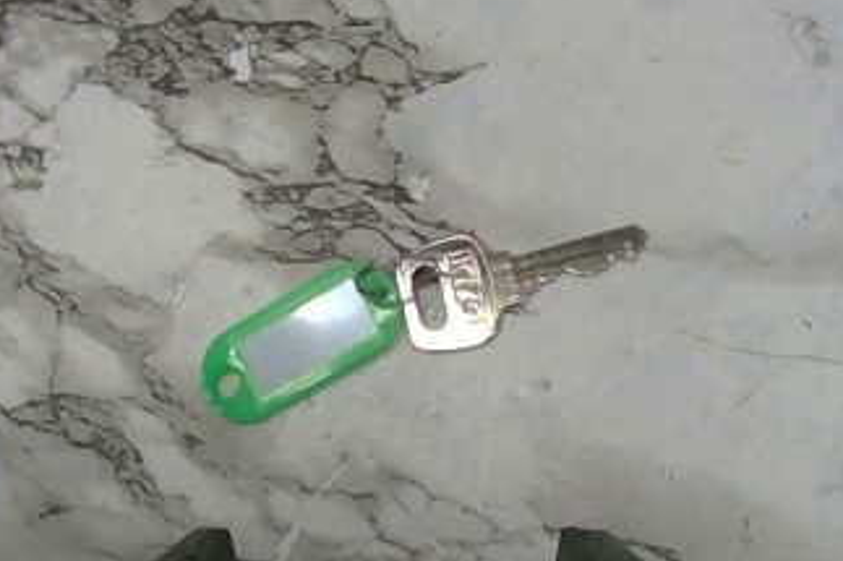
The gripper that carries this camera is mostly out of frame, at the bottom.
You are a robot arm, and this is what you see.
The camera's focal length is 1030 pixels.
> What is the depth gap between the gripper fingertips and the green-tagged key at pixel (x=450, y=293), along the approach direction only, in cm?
8.1 centimeters ahead.
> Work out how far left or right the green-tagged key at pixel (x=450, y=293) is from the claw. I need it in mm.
Roughly 10 millimeters to the right.
